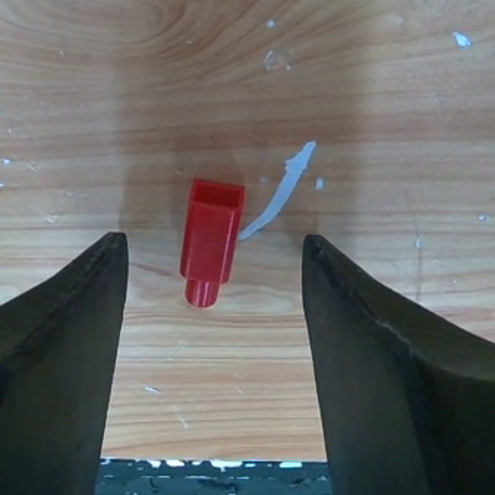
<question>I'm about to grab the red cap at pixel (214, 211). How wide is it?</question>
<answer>0.012m.</answer>
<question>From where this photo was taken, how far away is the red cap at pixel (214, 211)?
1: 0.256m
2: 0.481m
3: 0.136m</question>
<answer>3: 0.136m</answer>
